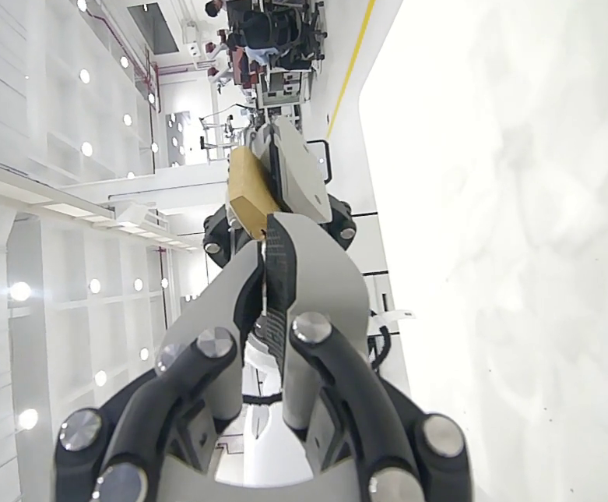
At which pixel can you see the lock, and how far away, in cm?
(250,190), 19.3 cm

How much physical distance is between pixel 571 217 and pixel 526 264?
0.213 feet

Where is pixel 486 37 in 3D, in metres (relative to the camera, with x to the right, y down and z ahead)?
(0.158, -0.186, 0.339)

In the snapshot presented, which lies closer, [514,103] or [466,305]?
[514,103]

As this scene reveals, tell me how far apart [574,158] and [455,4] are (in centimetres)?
20.8

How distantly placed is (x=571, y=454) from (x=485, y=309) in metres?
0.141

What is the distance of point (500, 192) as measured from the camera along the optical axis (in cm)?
36.0

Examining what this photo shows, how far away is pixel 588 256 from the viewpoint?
27.6cm

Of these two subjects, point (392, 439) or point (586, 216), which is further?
point (586, 216)

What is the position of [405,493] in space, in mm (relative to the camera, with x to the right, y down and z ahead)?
(18, 43, 71)

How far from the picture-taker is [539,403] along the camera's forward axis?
1.140 ft

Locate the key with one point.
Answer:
(259, 290)

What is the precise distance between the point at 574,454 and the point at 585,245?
16.2cm

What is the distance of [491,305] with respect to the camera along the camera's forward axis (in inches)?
15.78

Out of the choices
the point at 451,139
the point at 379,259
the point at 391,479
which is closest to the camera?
the point at 391,479

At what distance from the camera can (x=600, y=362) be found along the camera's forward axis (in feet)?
0.910

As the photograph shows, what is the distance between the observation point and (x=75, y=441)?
7.4 cm

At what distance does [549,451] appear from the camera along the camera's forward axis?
0.337 m

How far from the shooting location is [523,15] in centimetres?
29.4
